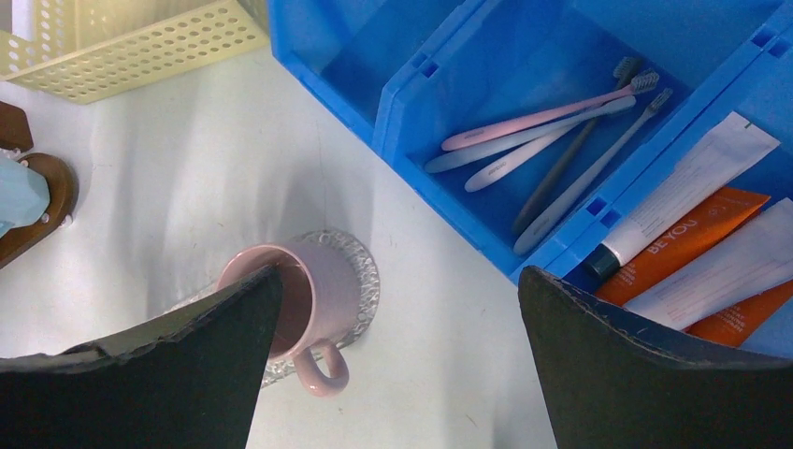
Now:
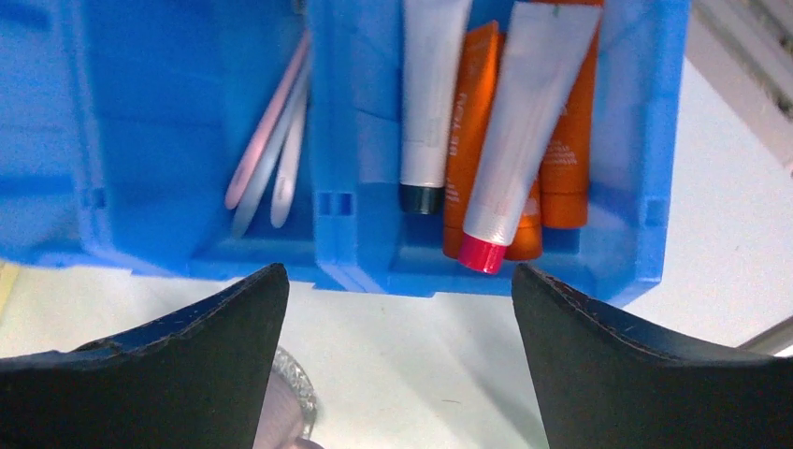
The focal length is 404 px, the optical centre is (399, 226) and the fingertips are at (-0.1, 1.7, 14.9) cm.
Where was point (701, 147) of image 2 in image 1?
out of view
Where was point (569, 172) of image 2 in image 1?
[729, 333]
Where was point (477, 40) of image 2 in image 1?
[735, 197]
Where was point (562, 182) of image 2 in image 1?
[717, 337]
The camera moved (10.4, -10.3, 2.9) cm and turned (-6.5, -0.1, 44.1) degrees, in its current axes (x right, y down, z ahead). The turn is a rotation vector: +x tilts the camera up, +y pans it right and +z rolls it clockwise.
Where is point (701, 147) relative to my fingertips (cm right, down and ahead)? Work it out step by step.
Match in image 1: out of view, so can't triangulate
Depth by eye ~ 25.6 cm
Right of the camera ~ 19.4 cm
Down from the camera ~ -5.1 cm
Offset = (right, down, depth) - fingertips = (19.4, -5.1, 25.6) - (-0.1, 1.7, 14.9) = (19.5, -6.8, 10.7) cm
Between the fingers? no
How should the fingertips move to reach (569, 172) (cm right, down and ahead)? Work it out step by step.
Match in image 1: (729, 333)
Lens distortion: small
Without the rotation = (729, 333) rotated by (6.5, 0.1, -44.1) degrees = (699, 29)
Shift in y = 29 - 172 = -143 px
Pixels from centre = 29 - 226 = -197 px
Depth = (focal length * move down - pixels from centre * move ahead) / shift = (404 * (-10.3) - (-197) * 2.9) / (-143) = (-4161.2 - (-571.3)) / (-143) = -3589.9 / (-143) = 25.1 cm
Right of the camera = (x - centre x) * depth / focal length = (569 - 399) * 25.1 / 404 = 10.6 cm
Down from the camera = (y - centre y) * depth / focal length = (172 - 226) * 25.1 / 404 = -3.4 cm
Offset = (right, down, depth) - fingertips = (10.6, -3.4, 25.1) - (-0.1, 1.7, 14.9) = (10.7, -5.1, 10.2) cm
Between the fingers? no
